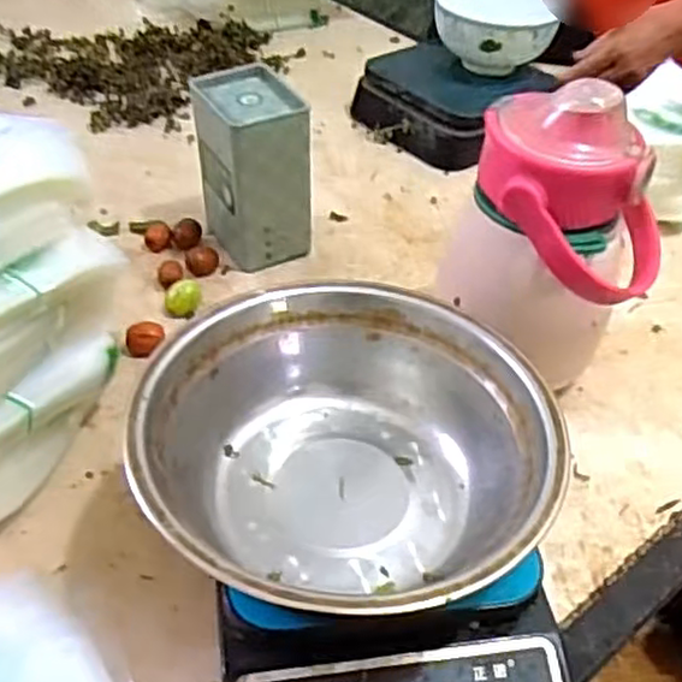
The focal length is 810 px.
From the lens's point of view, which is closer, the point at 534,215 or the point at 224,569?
the point at 224,569

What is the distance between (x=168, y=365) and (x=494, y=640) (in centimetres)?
19.5

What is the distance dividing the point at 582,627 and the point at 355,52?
2.352 ft

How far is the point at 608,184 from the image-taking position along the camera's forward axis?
1.421 ft

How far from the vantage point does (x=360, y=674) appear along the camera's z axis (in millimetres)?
351

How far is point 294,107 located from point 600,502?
0.32 metres

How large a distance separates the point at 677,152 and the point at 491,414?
0.36 m

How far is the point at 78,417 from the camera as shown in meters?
0.48

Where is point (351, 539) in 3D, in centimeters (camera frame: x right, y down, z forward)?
(0.5, 9.3, 38.0)

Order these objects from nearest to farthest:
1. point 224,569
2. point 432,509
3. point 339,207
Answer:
point 224,569 < point 432,509 < point 339,207

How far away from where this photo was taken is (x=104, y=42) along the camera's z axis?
2.936ft

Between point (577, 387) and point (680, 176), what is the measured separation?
0.23m

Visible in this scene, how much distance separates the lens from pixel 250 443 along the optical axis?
414mm

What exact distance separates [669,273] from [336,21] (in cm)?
54.9

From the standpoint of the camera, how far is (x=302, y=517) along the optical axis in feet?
1.27

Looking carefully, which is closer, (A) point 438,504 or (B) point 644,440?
(A) point 438,504

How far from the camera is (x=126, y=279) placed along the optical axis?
1.903 ft

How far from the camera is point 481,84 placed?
774 millimetres

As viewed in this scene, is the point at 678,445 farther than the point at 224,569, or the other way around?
the point at 678,445

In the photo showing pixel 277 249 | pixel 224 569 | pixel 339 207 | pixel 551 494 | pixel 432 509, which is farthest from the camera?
pixel 339 207

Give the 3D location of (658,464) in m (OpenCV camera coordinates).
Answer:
(0.194, 0.076, 0.492)

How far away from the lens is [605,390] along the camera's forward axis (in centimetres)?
53.8

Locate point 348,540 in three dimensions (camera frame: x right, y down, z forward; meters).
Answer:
(0.003, 0.094, 0.380)
